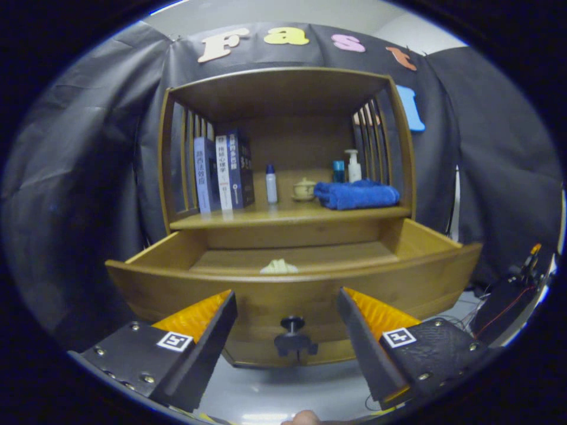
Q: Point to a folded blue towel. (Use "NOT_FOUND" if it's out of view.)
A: (x=356, y=193)
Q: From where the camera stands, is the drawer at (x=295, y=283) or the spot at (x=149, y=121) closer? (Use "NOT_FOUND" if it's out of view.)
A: drawer at (x=295, y=283)
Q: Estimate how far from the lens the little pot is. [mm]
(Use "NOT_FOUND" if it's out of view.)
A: 597
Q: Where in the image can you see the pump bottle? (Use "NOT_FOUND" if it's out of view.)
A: (x=354, y=166)
